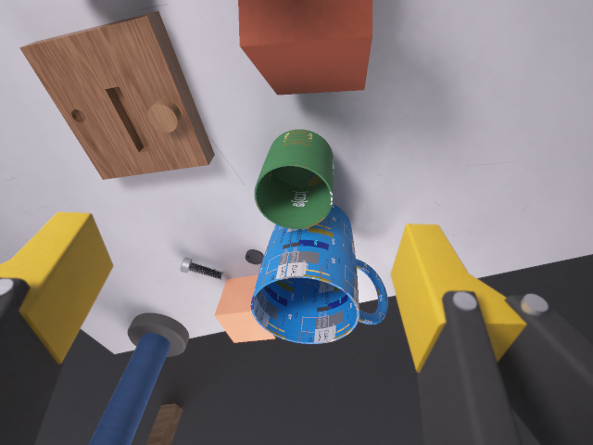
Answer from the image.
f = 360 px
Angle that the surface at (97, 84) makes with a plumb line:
90°
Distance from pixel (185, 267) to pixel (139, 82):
0.22 m
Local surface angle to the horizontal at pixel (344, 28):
34°
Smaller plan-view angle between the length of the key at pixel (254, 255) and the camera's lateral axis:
16°
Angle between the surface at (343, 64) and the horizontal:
56°
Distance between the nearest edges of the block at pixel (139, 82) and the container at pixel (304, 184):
0.05 m
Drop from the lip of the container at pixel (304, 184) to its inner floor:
0.06 m
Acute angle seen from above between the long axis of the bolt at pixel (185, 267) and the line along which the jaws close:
16°
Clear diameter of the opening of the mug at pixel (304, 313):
0.09 m
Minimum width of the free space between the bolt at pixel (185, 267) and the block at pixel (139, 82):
0.13 m
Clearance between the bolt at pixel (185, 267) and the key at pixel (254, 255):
0.04 m
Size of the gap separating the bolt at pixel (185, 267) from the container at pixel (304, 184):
0.15 m
